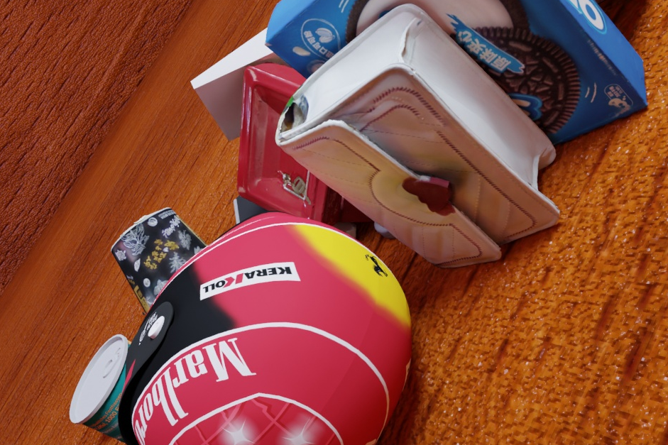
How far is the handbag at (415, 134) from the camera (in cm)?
51.4
